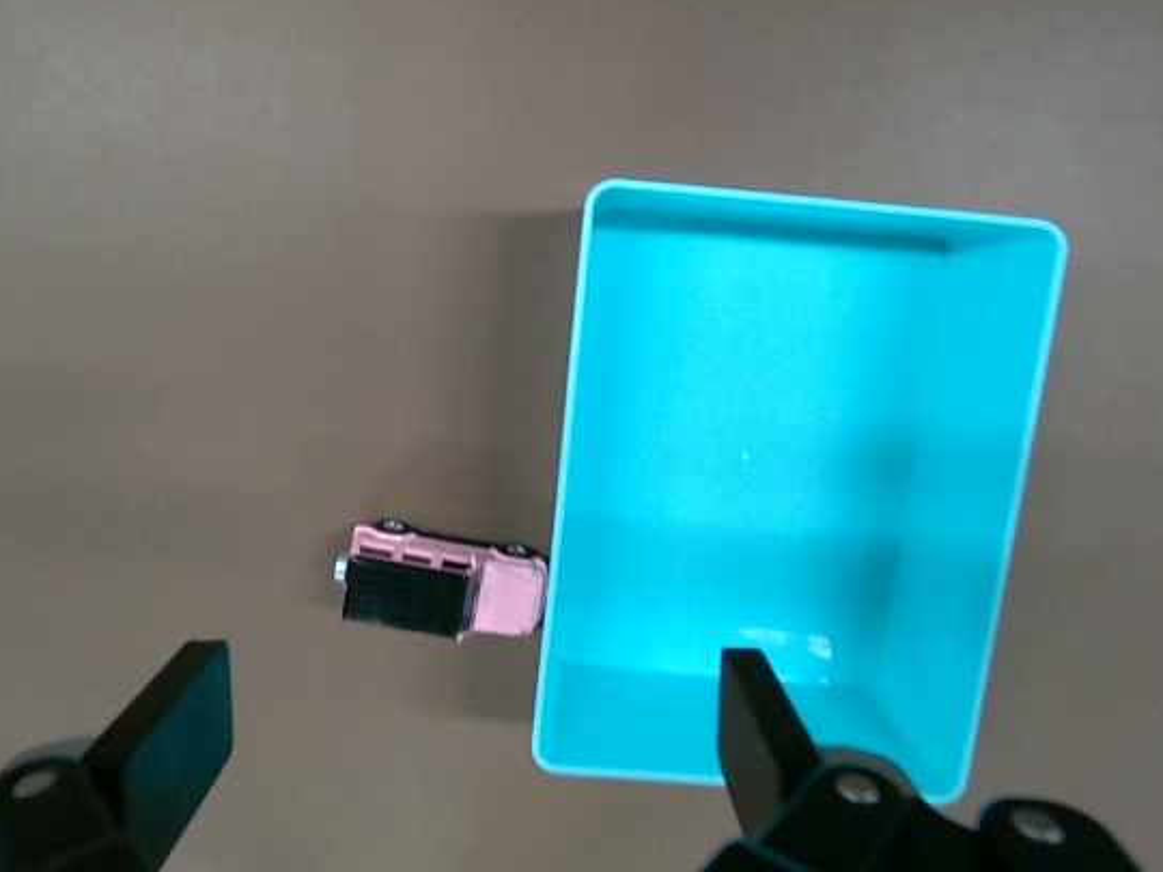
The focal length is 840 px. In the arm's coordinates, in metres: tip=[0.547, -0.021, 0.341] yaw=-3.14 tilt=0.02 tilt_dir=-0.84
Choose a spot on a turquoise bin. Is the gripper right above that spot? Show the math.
Turquoise bin: pixel (806, 375)
Where the gripper would land: (521, 401)
Error right in the image ≈ 0.167 m
Error up in the image ≈ 0.015 m
Image right, in the arm's axes = (cos(yaw), sin(yaw)) = (cos(-3.14), sin(-3.14)) = (-1.000, -0.002)
Image up, in the arm's axes = (-sin(yaw), cos(yaw)) = (0.002, -1.000)
Move = error right × image right + error up × image up = 0.167 × (-1.000, -0.002) + 0.015 × (0.002, -1.000) = (-0.167, -0.015) m
Target = tip + move = (0.547, -0.021) + (-0.167, -0.015) = (0.380, -0.036) m
Distance to move = √((-0.167)² + (-0.015)²) = 0.168 m
Lined up (within 0.02 m)? 0.168 ≥ 0.02, so no
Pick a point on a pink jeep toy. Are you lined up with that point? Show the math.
Pink jeep toy: pixel (410, 580)
Where the gripper would land: (521, 401)
Error right in the image ≈ -0.061 m
Error up in the image ≈ -0.090 m
Image right, in the arm's axes = (cos(yaw), sin(yaw)) = (cos(-3.14), sin(-3.14)) = (-1.000, -0.002)
Image up, in the arm's axes = (-sin(yaw), cos(yaw)) = (0.002, -1.000)
Move = error right × image right + error up × image up = -0.061 × (-1.000, -0.002) + (-0.090) × (0.002, -1.000) = (0.061, 0.090) m
Target = tip + move = (0.547, -0.021) + (0.061, 0.090) = (0.608, 0.069) m
Distance to move = √(0.061² + 0.090²) = 0.109 m
Lined up (within 0.02 m)? 0.109 ≥ 0.02, so no
